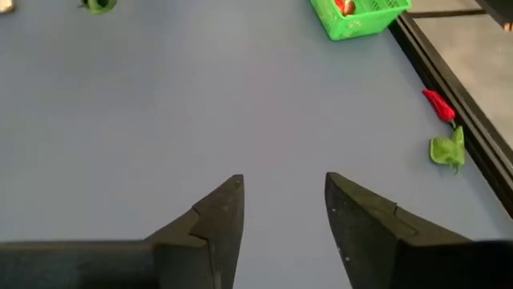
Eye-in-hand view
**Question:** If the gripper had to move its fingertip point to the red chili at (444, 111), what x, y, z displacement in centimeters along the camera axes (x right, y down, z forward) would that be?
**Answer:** (23.5, -6.1, 22.9)

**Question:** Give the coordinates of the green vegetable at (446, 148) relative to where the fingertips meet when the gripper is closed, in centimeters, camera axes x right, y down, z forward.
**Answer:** (21.0, -1.3, 19.1)

